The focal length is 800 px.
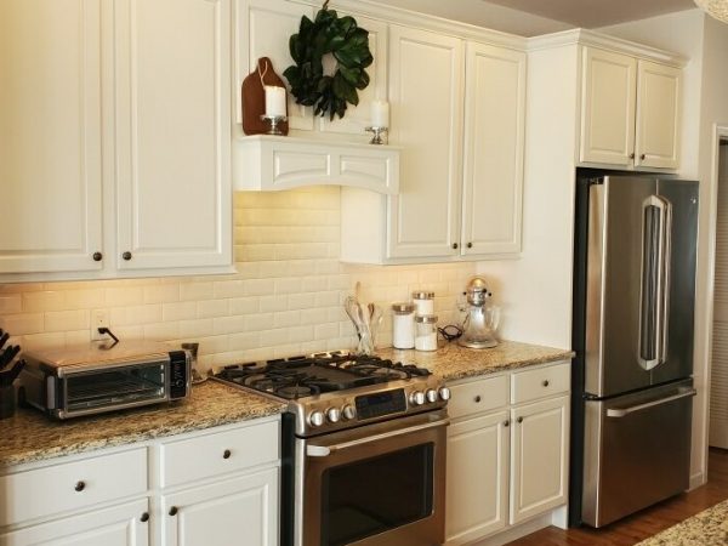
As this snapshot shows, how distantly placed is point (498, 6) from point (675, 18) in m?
1.06

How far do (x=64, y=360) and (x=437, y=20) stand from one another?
7.14 feet

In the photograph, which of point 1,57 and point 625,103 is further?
point 625,103

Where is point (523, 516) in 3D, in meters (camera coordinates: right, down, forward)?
(0.77, 1.17, 3.85)

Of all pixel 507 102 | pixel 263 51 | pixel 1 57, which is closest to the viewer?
pixel 1 57

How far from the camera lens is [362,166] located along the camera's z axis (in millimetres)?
3285

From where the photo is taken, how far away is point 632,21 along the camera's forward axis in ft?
15.8

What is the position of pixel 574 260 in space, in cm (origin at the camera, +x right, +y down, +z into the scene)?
(104, -6, 397)

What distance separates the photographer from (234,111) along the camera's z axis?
2965 millimetres

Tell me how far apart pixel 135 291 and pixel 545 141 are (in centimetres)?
215

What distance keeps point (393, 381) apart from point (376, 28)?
4.85ft

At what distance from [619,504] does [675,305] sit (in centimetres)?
109

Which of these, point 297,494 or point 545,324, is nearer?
point 297,494

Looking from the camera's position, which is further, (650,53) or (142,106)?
(650,53)

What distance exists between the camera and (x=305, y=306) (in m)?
3.66

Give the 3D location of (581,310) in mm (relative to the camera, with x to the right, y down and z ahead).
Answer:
(1079, 183, 3971)

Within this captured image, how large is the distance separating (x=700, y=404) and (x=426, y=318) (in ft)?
6.31

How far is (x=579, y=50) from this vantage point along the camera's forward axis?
3.88 metres

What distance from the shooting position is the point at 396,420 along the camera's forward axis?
3.08 m

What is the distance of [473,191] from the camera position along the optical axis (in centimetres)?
385

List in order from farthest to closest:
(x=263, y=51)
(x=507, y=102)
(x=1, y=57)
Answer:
(x=507, y=102) → (x=263, y=51) → (x=1, y=57)

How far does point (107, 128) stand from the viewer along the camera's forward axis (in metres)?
2.63

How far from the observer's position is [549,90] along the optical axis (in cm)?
399
